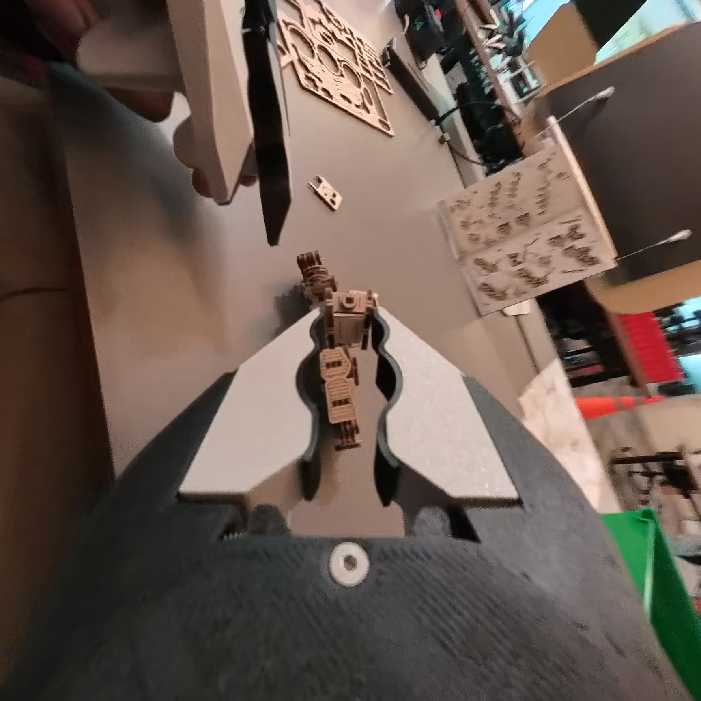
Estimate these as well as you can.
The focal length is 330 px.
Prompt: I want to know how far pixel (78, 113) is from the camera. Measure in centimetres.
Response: 16 cm

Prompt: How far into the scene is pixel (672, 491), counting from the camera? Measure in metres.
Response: 4.95 m

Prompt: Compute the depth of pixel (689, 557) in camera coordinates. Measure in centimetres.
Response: 335 cm

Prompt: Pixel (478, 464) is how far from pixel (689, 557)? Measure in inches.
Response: 201 in

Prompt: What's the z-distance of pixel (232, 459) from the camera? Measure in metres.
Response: 0.07 m

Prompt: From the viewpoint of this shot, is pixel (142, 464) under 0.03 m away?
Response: No

